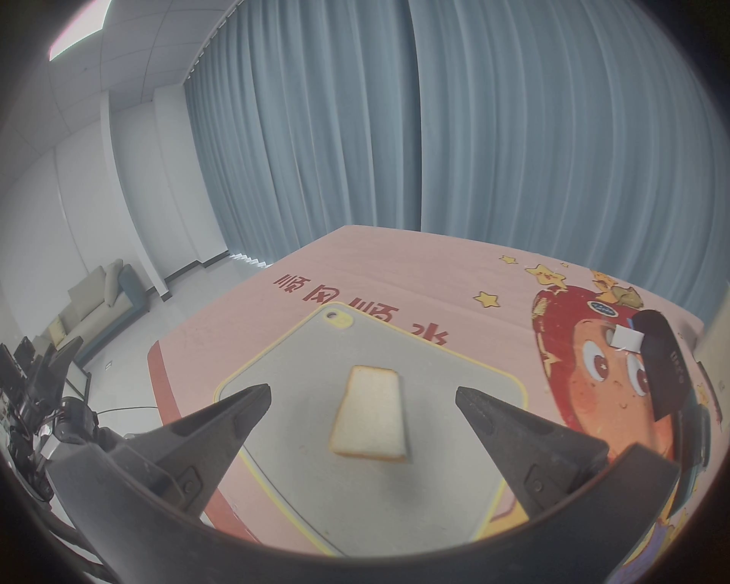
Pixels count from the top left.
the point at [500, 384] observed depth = 14.9 centimeters
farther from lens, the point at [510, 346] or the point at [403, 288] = the point at [403, 288]
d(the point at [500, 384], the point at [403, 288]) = 18.1 centimeters
